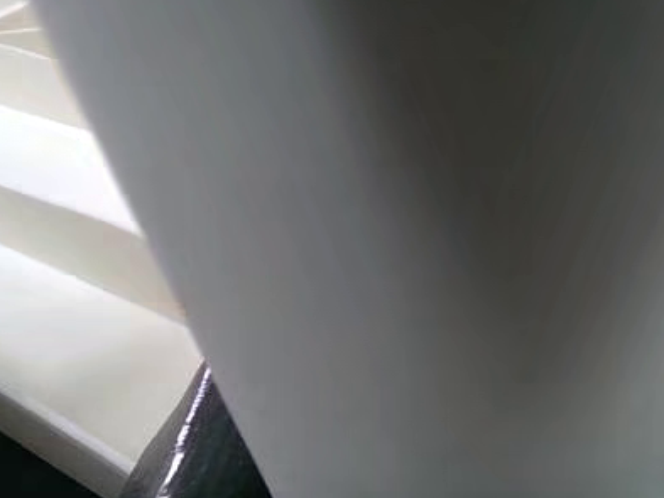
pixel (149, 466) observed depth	2.6 inches
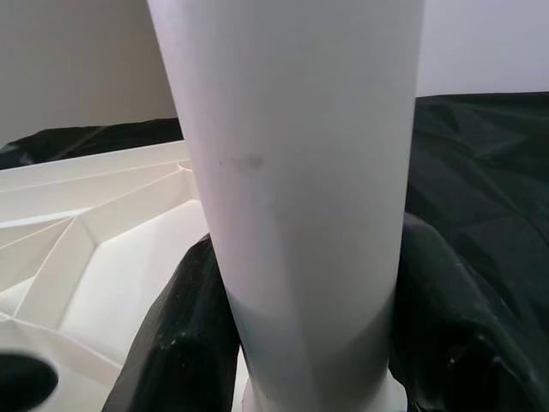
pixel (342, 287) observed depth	2.2 inches
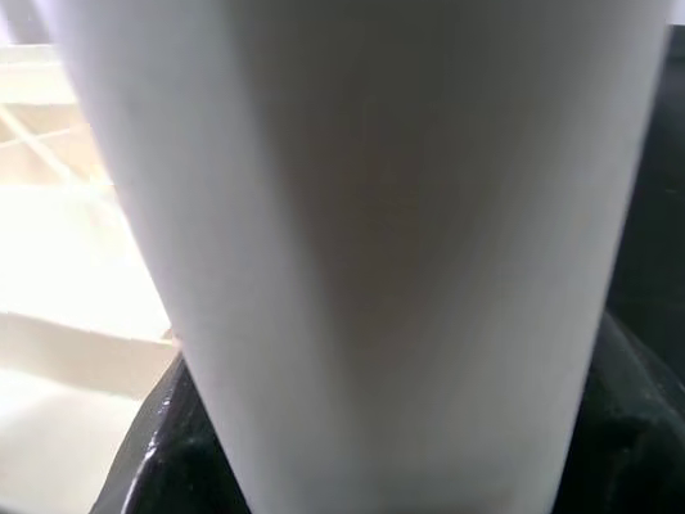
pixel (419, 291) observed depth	2.1 inches
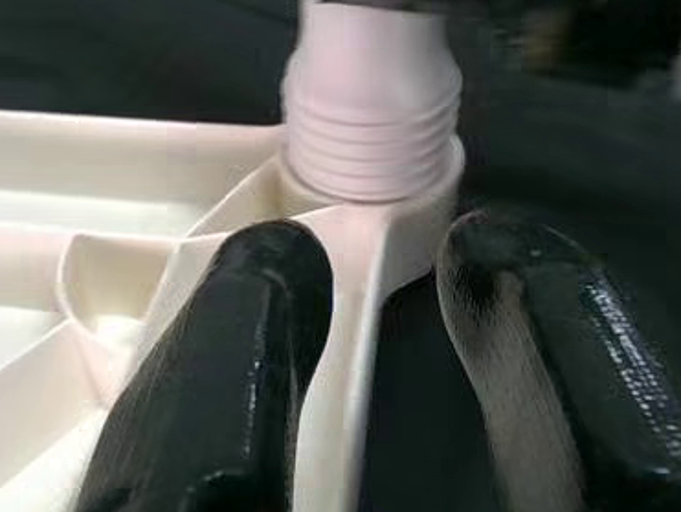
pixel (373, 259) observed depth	7.4 inches
